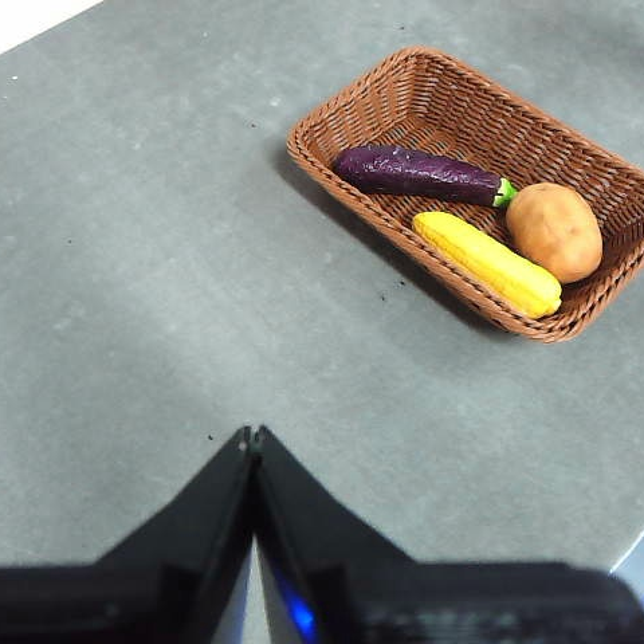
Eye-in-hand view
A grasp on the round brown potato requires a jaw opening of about 0.085 metres.
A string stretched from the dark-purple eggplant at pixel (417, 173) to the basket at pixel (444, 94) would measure 0.106 metres.
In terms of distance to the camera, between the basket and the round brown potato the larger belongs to the basket.
